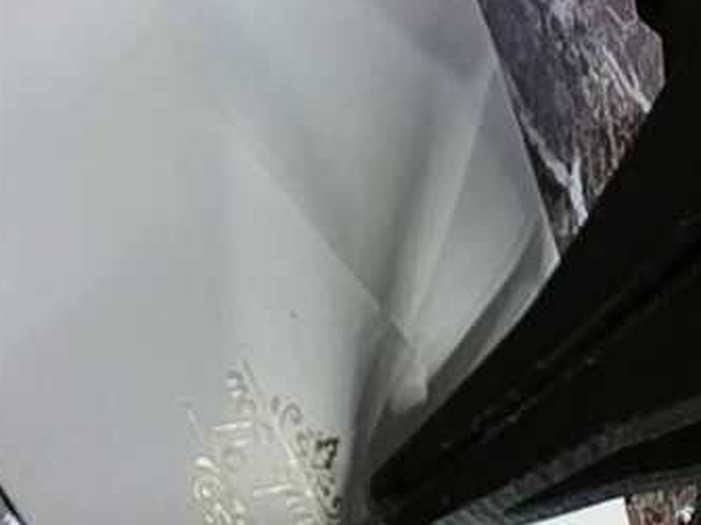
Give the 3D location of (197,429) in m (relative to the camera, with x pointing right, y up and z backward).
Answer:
(-0.018, -0.019, -0.081)

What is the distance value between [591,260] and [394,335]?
0.034 meters

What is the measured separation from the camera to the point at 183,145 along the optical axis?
81 mm

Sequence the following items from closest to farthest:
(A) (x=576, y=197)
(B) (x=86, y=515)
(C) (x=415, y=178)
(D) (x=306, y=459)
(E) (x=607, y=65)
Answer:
1. (B) (x=86, y=515)
2. (D) (x=306, y=459)
3. (C) (x=415, y=178)
4. (A) (x=576, y=197)
5. (E) (x=607, y=65)

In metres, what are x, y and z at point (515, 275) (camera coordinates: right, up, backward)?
(0.031, -0.003, -0.132)

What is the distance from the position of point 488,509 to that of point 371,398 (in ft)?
0.077

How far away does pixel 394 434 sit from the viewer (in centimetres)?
10.5

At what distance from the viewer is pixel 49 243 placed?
0.069m

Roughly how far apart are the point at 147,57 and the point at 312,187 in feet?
0.093

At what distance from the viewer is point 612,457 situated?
0.098m

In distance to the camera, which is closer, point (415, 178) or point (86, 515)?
point (86, 515)

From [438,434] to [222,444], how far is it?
0.089 feet

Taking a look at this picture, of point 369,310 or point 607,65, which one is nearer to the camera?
point 369,310

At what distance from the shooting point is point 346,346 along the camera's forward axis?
0.098 metres

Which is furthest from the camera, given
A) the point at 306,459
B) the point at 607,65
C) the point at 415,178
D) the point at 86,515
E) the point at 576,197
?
the point at 607,65

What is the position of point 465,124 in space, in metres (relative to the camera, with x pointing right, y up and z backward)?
(0.020, 0.024, -0.124)

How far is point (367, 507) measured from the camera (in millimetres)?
100

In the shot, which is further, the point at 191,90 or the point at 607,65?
the point at 607,65

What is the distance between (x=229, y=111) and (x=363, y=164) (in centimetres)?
2.4

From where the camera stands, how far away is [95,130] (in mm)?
73

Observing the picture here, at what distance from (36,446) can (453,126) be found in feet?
0.275

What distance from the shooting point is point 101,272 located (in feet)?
0.241

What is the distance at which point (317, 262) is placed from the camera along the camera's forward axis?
9.5 cm
